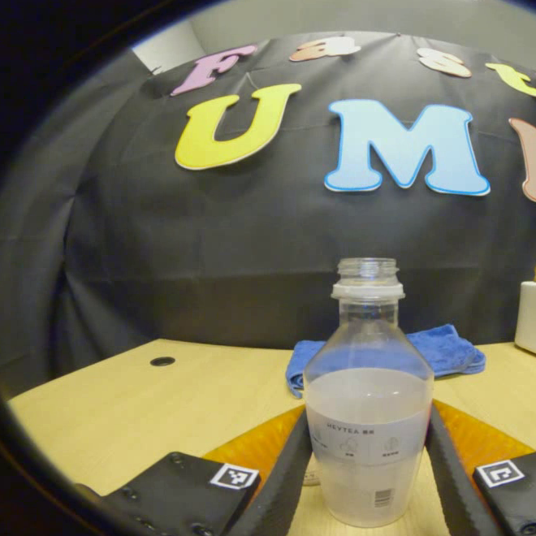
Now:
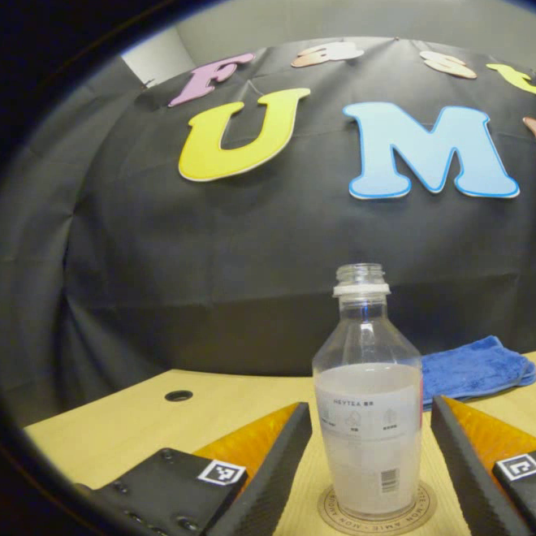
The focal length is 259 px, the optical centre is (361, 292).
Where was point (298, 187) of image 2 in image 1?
[281, 177]
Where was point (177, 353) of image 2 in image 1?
[164, 324]
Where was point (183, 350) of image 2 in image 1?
[169, 321]
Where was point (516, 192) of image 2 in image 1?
[486, 190]
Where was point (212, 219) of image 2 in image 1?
[202, 205]
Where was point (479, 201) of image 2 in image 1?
[449, 198]
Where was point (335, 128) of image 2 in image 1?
[320, 123]
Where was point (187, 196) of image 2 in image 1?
[181, 183]
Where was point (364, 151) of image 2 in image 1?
[342, 147]
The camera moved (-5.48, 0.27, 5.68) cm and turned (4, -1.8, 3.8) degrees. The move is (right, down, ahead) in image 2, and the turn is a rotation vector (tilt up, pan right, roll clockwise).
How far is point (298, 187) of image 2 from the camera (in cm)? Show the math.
In image 1: (281, 177)
Lens distortion: too large to triangulate
Depth ~ 48.7 cm
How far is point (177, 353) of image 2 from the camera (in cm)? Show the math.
In image 1: (164, 324)
Lens distortion: too large to triangulate
Depth ~ 49.6 cm
